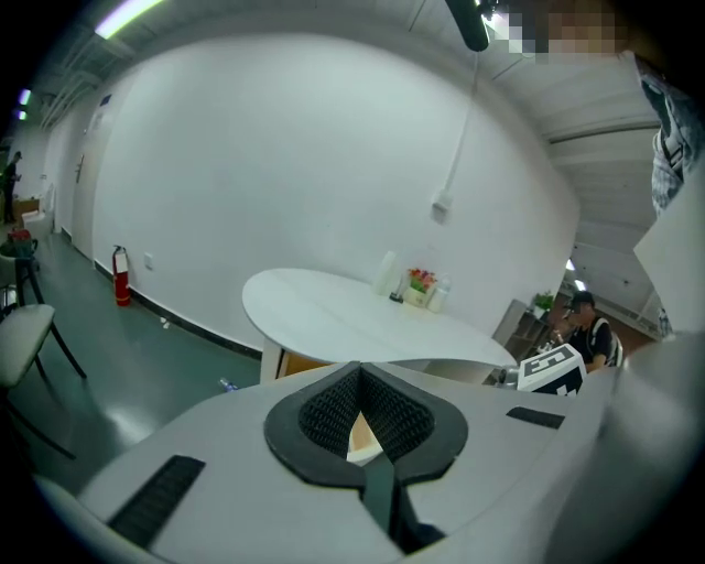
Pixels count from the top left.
The camera is separated from the table at column 353, row 314 by 505 millimeters.
From the lens, pixel column 205, row 332 is about 861 millimeters away.
Seen from the camera, pixel column 272, row 267 lies at a depth of 808 millimeters.
In the comparison between pixel column 320, row 382 and pixel column 241, row 307, the closer to the camera is pixel column 320, row 382.
